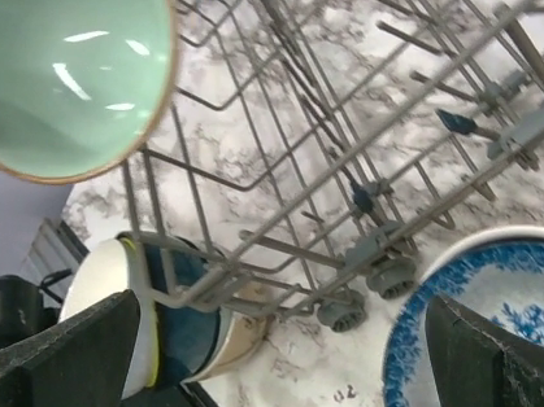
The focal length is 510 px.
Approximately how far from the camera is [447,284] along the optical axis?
0.25 m

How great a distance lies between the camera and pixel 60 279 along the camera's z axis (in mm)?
697

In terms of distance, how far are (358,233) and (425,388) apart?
6.61 inches

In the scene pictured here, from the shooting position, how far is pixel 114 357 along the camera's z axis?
5.17 inches

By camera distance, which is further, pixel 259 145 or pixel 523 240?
pixel 259 145

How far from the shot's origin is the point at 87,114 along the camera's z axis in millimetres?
241

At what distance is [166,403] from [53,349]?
0.44 meters

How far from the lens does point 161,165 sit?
63.8 cm

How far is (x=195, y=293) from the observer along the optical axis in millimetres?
268

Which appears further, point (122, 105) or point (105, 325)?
point (122, 105)

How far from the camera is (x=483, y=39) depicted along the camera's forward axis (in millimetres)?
189

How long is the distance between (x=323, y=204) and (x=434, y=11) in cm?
17.6

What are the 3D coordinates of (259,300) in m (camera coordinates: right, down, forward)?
(-0.010, 0.077, 0.404)

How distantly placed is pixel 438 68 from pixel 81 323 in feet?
1.16

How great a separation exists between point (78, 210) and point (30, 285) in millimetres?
217

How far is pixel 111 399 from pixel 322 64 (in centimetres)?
41.4

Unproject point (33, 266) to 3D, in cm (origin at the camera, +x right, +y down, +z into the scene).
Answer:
(-38.1, 10.1, 82.3)

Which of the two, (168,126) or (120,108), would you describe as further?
(168,126)

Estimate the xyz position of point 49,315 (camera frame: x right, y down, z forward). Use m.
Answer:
(-0.246, 0.125, 0.568)

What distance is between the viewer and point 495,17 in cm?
37.4

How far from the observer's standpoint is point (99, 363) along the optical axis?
0.12 m

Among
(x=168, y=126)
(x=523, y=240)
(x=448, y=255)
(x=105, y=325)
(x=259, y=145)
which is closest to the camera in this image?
(x=105, y=325)

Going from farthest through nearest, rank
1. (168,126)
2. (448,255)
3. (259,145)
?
(168,126), (259,145), (448,255)
